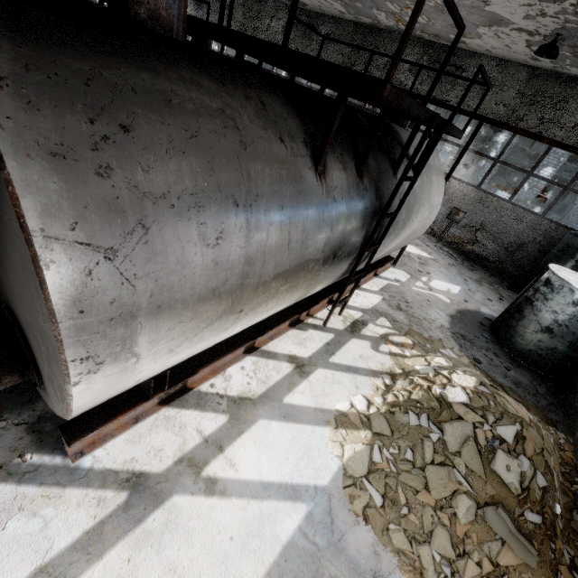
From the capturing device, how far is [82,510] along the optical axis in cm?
273

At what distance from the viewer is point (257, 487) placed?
132 inches

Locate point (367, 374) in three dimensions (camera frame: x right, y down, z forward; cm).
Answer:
(144, 157, 533)

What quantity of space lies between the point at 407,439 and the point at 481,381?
73.0 inches

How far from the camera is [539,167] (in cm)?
2823

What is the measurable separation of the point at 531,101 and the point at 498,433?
42.1 feet

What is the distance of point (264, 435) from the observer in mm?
3838

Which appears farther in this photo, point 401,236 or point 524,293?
point 524,293

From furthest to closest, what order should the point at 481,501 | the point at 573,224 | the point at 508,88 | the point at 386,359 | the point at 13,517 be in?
the point at 573,224
the point at 508,88
the point at 386,359
the point at 481,501
the point at 13,517

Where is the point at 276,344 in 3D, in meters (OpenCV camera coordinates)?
(-0.22, 1.00, 5.21)

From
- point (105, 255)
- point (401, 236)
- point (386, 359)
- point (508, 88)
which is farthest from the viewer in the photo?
point (508, 88)

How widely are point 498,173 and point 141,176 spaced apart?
5580cm

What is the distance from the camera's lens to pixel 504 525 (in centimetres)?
361

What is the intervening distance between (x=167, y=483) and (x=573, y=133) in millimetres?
15718

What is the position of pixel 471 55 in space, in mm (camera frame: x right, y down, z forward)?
(7302, -9321, 11539)

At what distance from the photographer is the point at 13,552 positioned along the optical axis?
2408 millimetres

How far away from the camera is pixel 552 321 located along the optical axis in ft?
22.4

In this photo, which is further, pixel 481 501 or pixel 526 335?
pixel 526 335

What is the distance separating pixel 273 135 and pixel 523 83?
44.6ft

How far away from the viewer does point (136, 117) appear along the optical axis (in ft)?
5.95

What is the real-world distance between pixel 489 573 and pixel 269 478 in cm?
273

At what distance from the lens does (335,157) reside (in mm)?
3574

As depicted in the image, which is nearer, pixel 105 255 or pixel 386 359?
pixel 105 255
